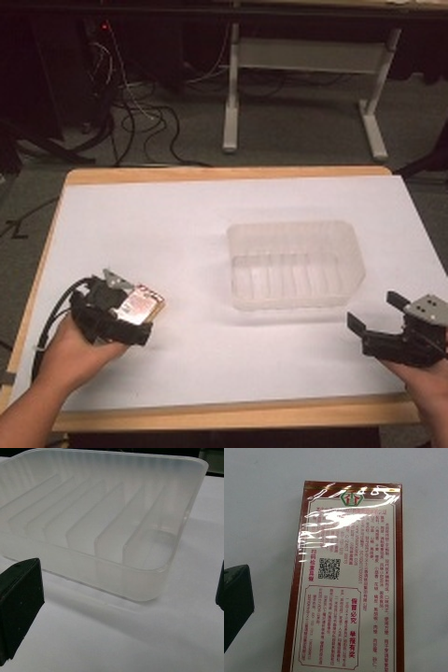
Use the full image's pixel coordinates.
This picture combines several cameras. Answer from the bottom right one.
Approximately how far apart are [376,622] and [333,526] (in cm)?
5.7

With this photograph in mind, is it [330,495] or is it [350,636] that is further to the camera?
[330,495]

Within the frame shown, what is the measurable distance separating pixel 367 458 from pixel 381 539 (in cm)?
7.8

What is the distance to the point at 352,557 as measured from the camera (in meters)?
0.111

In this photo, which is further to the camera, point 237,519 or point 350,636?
point 237,519

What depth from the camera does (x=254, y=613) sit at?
13.0 cm

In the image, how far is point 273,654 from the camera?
0.124 m

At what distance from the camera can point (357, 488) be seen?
0.404 feet

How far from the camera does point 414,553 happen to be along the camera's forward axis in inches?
5.34

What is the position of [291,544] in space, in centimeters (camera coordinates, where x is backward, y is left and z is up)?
(-14.0, 3.1, 1.1)

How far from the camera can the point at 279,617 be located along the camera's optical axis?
12.9 cm

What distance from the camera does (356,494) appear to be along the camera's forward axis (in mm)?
122

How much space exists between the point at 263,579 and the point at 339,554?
0.058 meters

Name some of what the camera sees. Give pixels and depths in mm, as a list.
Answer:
- small red-brown printed box [348, 583]: 107 mm

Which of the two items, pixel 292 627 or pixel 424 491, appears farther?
pixel 424 491

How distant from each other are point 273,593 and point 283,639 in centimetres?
3.0

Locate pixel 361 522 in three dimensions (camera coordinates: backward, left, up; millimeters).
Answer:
(-117, -15, 22)

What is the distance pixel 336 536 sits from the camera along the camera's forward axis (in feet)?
0.377
